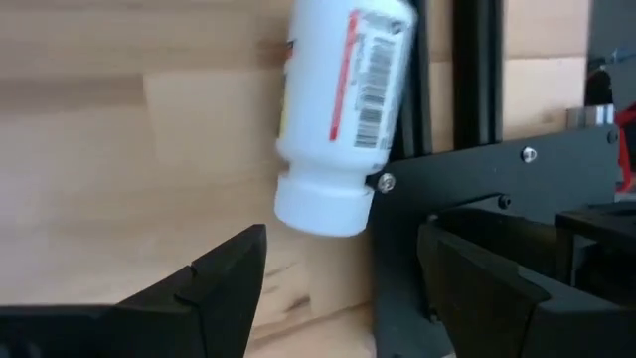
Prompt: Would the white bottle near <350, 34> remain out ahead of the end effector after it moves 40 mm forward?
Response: Nope

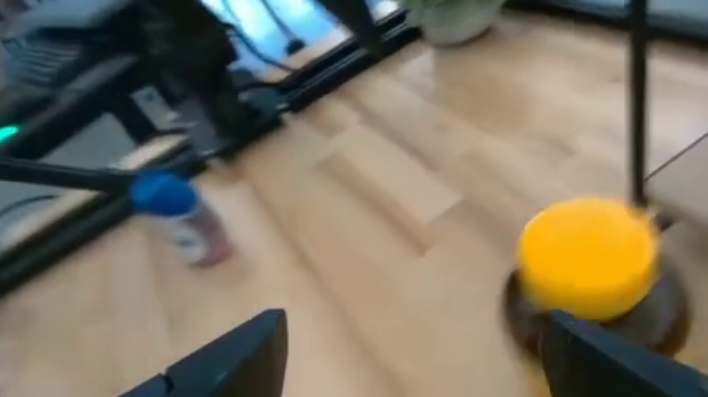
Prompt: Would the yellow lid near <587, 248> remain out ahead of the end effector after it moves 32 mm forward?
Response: Yep

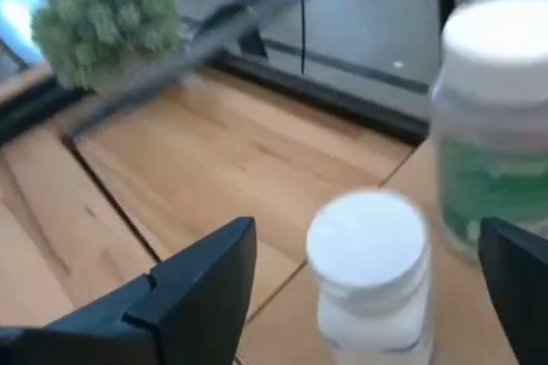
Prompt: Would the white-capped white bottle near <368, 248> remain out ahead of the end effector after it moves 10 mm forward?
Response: Yep

